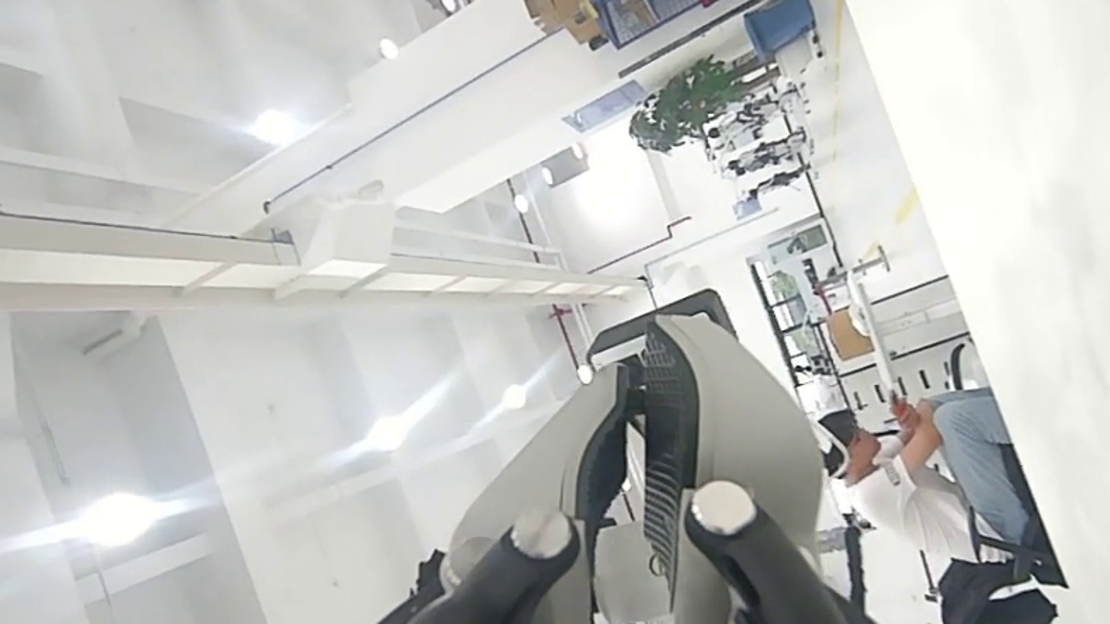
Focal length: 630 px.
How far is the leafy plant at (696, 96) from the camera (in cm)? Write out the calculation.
True size ≈ 100.4 cm
Edge pixels: (642, 147), (727, 68)
Size in the image = sqrt((727 - 642)^2 + (147 - 68)^2) = 116 px
Depth = focal length * true size / size in the image = 630 * 100.4 / 116 = 545.3 cm
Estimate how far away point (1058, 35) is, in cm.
20.9
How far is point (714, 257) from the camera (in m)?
6.824
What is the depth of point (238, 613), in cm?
429.5
